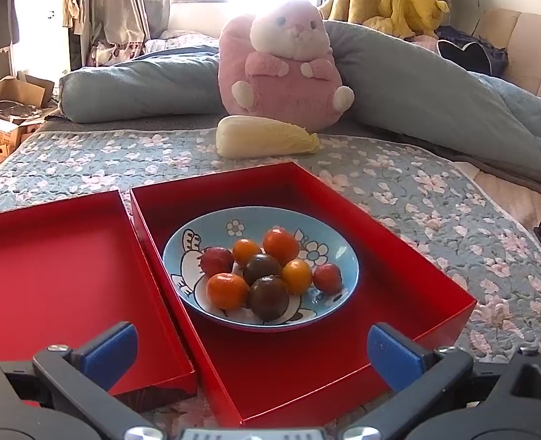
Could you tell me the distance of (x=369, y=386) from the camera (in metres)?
0.25

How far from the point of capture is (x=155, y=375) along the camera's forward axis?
0.28 metres

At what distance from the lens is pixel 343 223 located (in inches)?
17.78

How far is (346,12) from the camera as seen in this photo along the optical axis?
1.70 m

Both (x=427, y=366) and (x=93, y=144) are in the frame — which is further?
(x=93, y=144)

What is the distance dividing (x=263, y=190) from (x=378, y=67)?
1.981 feet

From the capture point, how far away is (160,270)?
31.9cm

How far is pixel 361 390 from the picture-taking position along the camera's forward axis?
249mm

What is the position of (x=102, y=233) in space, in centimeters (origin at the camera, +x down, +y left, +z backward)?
(1.6, 21.8, -44.5)

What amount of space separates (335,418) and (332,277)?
14.3 cm

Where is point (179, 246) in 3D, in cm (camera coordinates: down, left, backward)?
(2.9, 10.0, -39.8)

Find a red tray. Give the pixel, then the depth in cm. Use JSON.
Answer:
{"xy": [397, 269], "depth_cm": 37.8}

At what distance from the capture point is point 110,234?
44.4cm

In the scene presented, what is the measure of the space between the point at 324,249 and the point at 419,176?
13.90 inches

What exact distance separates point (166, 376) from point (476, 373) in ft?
0.84

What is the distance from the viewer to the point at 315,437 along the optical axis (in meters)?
0.05

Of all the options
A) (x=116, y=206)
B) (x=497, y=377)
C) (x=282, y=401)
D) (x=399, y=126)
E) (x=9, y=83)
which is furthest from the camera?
(x=9, y=83)

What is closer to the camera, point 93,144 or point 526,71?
point 93,144
